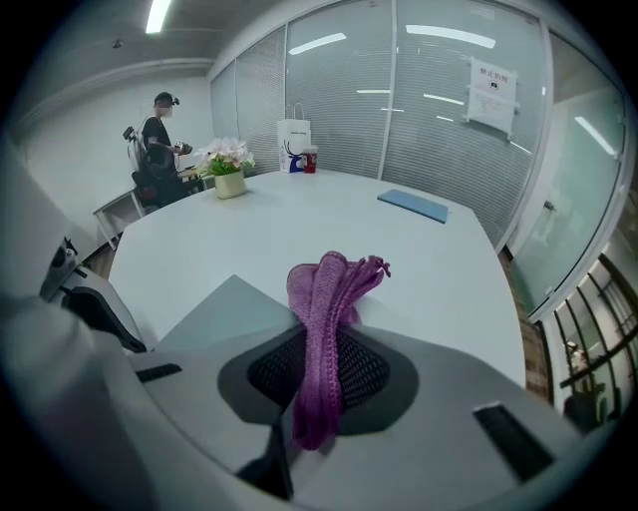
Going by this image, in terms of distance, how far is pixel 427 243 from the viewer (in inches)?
10.13

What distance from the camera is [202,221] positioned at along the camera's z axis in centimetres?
31.5

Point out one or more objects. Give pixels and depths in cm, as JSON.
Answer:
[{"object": "white paper bag", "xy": [295, 140], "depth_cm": 67.2}, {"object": "cloth", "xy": [324, 299], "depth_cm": 9.6}]

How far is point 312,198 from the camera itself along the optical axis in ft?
1.389

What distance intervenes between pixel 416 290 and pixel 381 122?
1.245 meters

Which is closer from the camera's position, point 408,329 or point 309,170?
point 408,329

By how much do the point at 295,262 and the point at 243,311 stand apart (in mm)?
95

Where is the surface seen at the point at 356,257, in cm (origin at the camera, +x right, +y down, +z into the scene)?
(5.4, 1.0, 22.0)

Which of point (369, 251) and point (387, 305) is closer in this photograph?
point (387, 305)

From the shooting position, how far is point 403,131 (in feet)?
2.637

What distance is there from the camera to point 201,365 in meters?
0.101

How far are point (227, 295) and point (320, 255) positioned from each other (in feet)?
0.439

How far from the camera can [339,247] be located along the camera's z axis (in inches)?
9.42

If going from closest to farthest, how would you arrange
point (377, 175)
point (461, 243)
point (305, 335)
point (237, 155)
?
point (305, 335) < point (461, 243) < point (237, 155) < point (377, 175)

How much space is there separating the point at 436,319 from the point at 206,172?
65.0 cm

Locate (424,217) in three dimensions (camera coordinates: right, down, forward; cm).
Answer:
(27.8, -9.1, 35.2)

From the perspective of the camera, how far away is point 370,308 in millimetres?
153

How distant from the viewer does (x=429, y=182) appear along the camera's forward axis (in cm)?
87.4
